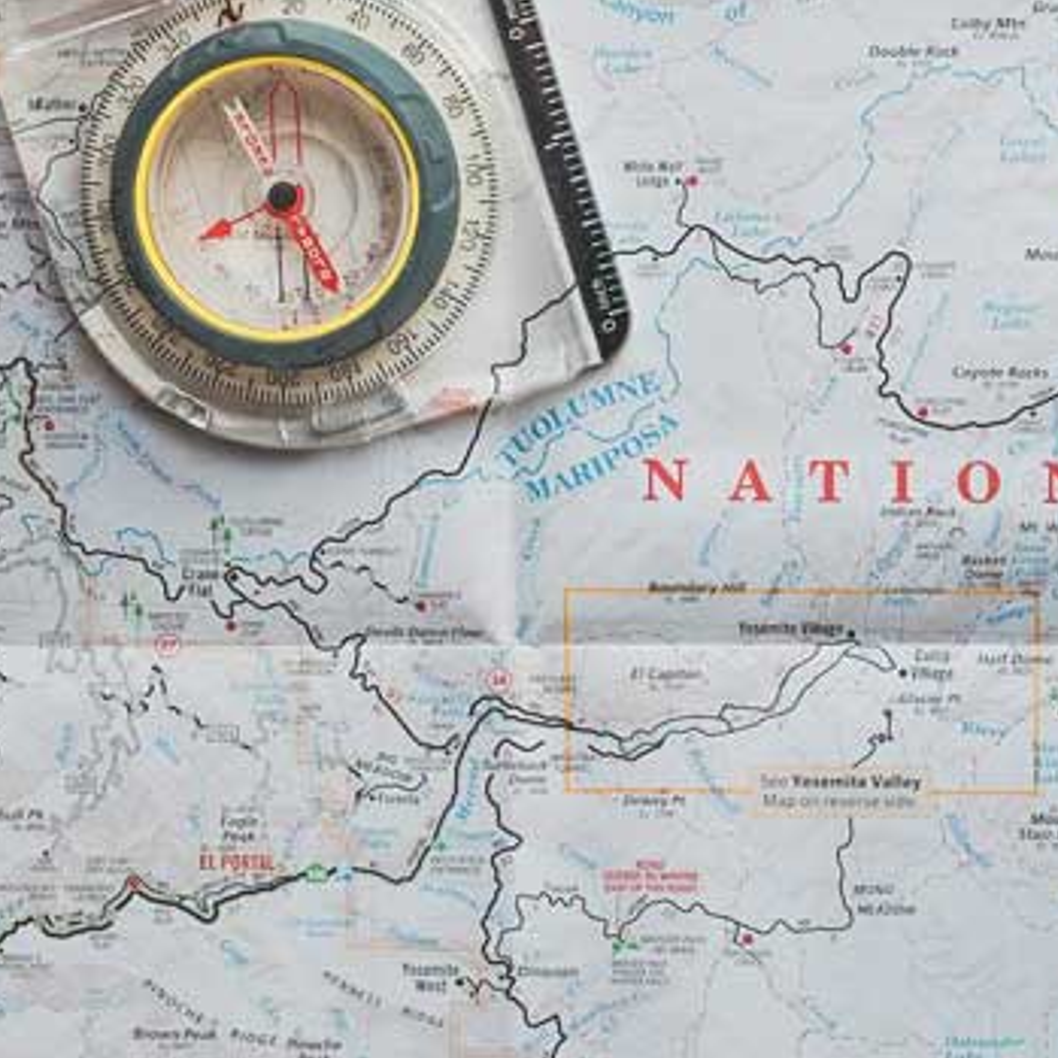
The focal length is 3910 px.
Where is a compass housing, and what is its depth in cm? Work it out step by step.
Position in the image: (413, 156)
Opposite edges: (116, 143), (453, 241)
Apparent span = sqrt((453 - 116)**2 + (241 - 143)**2) = 351 px
Actual span ~ 5.2 cm
Distance = focal length * actual span / apparent span = 3910 * 5.2 / 351 = 57.9 cm
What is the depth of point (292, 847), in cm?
58.9
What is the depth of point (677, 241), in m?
0.59
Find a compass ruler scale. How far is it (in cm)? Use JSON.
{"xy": [516, 13], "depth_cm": 59.3}
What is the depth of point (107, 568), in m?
0.59
